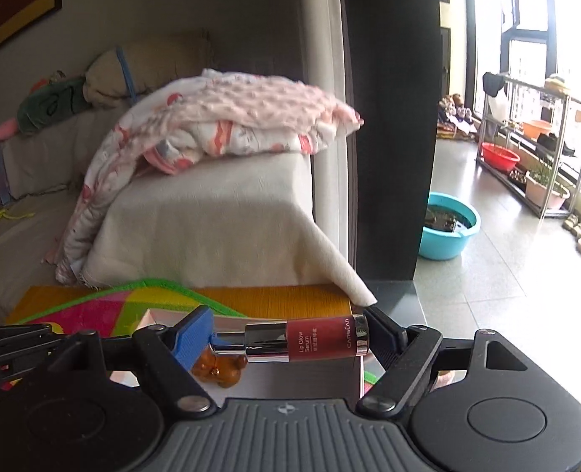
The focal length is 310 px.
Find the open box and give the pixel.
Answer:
(359, 374)

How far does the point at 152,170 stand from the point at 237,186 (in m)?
0.142

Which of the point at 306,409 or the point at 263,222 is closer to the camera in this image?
the point at 306,409

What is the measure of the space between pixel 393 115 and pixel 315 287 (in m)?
0.580

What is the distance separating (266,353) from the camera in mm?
116

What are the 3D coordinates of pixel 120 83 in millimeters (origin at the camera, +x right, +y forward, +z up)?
(-521, 780, 468)

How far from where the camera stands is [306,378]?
26.1cm

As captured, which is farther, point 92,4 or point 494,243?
point 494,243

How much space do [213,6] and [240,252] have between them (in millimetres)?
943

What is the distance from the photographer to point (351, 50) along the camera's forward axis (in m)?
0.631

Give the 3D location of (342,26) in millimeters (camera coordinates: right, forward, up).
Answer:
(114, 563, 453)

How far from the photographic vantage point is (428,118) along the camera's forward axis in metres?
0.757

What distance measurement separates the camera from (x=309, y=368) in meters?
0.264

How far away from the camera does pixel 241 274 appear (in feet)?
1.232

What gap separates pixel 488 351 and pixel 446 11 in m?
3.587

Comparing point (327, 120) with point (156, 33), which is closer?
point (327, 120)

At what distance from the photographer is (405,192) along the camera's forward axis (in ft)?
2.908

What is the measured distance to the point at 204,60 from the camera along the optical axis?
31.65 inches
